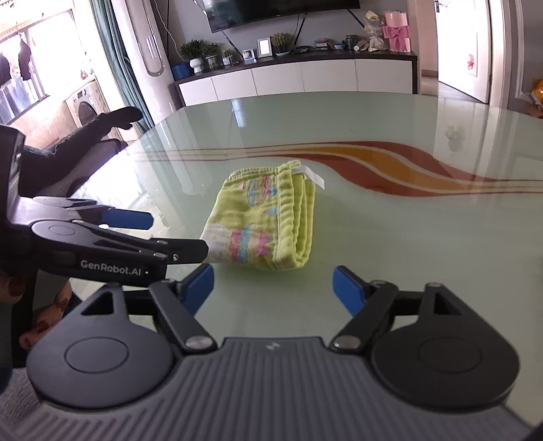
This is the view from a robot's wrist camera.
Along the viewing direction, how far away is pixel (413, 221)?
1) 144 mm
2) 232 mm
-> 2) 232 mm
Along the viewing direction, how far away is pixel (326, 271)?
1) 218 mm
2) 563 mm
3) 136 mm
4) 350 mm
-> 1) 218 mm
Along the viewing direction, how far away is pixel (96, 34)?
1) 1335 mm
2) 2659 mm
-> 1) 1335 mm
